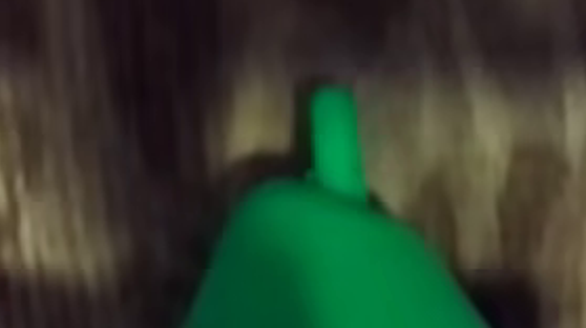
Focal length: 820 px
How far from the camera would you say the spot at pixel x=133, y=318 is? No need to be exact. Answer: 17 centimetres.
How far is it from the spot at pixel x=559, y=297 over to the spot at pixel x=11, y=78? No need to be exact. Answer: 12 centimetres.
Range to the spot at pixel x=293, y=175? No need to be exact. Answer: 16 centimetres.
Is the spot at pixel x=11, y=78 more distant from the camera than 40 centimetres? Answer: Nope.
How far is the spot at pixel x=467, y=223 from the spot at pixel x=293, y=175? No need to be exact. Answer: 4 centimetres.
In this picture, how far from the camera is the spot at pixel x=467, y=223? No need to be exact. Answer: 16 centimetres.
